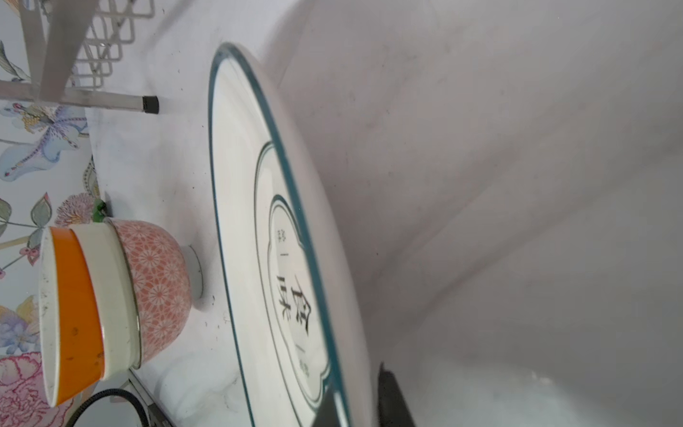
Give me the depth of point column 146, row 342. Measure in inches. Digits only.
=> 9.7
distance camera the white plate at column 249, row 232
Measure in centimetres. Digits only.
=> 19.6
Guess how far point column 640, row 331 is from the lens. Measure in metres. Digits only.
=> 0.074
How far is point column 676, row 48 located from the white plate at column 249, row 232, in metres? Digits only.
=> 0.187
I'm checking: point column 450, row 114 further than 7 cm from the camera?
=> Yes.
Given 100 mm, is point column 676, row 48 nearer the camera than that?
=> Yes.
